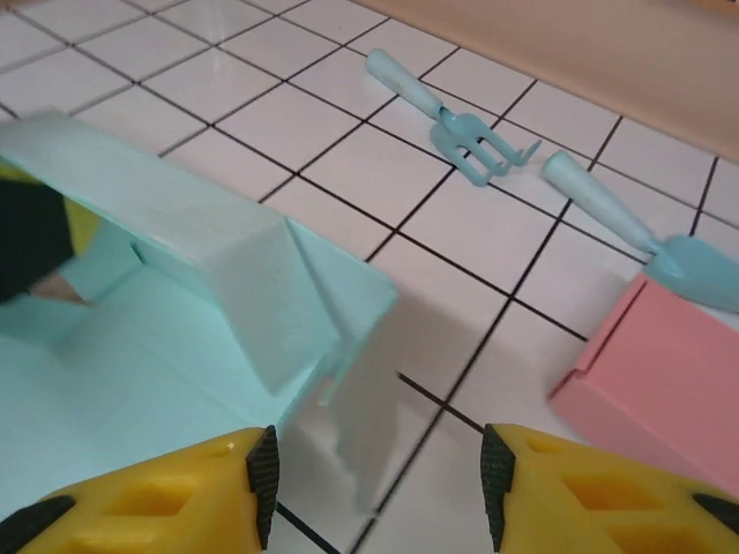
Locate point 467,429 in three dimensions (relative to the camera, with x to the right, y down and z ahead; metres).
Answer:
(0.057, 0.087, 0.267)

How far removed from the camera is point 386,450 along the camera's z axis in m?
0.253

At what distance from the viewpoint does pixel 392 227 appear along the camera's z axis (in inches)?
14.03

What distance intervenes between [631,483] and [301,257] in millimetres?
118

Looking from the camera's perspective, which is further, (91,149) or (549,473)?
(91,149)

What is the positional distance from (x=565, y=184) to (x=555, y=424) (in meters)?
0.205

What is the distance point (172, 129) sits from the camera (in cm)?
39.9

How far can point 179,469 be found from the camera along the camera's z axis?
71 mm

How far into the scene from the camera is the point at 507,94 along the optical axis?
48.7 centimetres

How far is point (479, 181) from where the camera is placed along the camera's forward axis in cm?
39.2

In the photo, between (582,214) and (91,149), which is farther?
(582,214)

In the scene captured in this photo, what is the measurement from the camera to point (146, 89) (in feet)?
1.425

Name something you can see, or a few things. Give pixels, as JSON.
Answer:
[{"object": "paper box", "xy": [198, 270]}]

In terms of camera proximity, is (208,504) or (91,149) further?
(91,149)

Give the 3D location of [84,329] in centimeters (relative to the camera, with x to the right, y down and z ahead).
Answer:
(-17.3, 2.9, 27.5)

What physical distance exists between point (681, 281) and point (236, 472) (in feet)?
1.238

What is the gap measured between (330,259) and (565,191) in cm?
30.0

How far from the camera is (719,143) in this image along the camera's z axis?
47.2 cm
